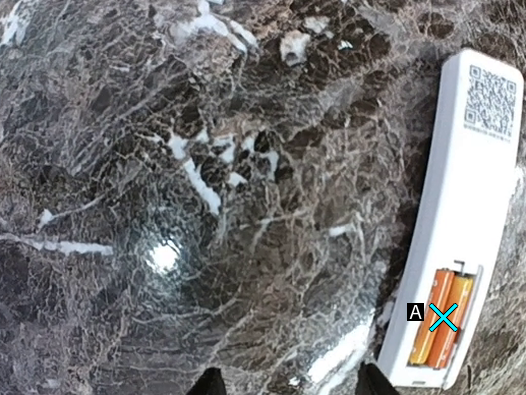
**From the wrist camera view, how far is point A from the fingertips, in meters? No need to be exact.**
0.08 m

